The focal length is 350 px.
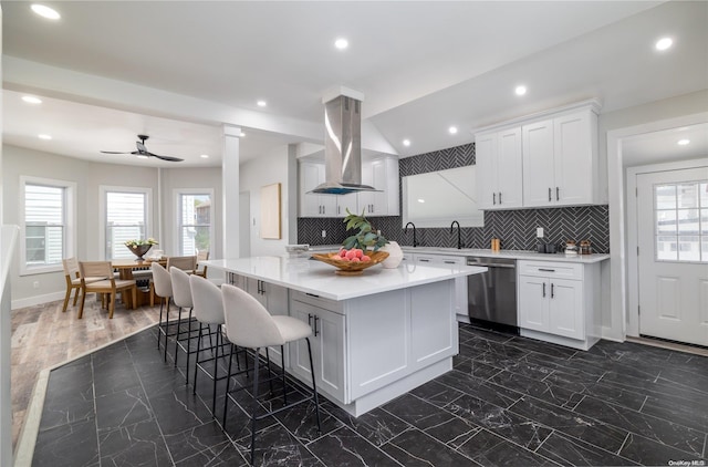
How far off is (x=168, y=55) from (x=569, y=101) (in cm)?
389

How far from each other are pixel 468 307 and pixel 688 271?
7.05 feet

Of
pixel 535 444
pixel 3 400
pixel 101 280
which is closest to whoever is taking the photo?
pixel 3 400

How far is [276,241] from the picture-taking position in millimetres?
6035

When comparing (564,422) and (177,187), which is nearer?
(564,422)

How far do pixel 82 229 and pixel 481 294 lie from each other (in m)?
7.30

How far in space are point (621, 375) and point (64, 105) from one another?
6134 millimetres

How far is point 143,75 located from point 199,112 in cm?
65

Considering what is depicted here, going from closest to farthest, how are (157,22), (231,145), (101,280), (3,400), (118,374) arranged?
(3,400)
(157,22)
(118,374)
(231,145)
(101,280)

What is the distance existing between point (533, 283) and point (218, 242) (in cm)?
658

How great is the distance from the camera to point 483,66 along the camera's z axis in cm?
334

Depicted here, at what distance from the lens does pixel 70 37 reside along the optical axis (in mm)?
2619

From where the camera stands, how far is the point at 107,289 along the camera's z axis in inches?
198

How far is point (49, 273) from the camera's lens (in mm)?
6090

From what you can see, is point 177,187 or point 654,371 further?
point 177,187

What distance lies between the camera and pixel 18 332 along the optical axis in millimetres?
4277

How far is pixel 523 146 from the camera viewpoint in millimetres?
3977

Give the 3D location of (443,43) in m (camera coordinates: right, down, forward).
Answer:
(0.75, -1.59, 2.92)

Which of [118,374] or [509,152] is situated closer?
[118,374]

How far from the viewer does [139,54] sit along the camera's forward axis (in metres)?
2.90

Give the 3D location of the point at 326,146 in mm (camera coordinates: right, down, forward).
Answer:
(-304, -975, 3900)

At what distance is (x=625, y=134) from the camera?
3.50 meters

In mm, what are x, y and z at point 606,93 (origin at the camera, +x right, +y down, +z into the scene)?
(2479, -1372, 3408)
